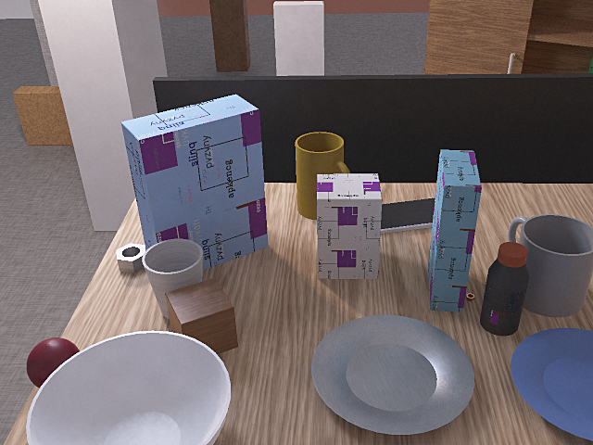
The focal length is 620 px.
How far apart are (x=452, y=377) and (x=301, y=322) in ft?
0.62

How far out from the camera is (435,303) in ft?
2.46

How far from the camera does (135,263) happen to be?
0.83 m

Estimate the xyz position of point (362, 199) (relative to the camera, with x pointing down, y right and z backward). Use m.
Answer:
(-0.027, 0.080, -0.749)

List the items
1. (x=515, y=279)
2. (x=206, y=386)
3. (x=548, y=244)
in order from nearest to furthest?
(x=206, y=386) → (x=515, y=279) → (x=548, y=244)

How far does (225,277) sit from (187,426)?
9.71 inches

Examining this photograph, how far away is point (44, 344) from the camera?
2.127 feet

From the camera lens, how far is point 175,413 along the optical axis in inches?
24.82

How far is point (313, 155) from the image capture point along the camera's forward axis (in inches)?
34.62

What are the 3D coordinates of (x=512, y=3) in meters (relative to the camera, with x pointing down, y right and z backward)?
(-0.653, 0.644, -1.857)

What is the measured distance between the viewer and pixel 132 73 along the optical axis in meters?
2.10

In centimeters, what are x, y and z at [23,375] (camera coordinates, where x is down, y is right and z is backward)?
(43.3, -77.1, -176.0)

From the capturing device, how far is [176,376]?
64.6cm

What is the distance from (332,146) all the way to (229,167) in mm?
210

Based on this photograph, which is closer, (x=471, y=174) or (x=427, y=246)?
(x=471, y=174)

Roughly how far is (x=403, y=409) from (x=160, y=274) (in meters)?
0.30

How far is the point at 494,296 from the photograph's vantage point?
2.282ft

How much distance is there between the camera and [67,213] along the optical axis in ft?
8.19

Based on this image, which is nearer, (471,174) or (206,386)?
(206,386)

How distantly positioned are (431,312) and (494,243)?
18.3 cm

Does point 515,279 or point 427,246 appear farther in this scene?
point 427,246

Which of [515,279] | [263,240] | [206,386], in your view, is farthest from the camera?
[263,240]

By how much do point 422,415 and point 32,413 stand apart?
1.197ft
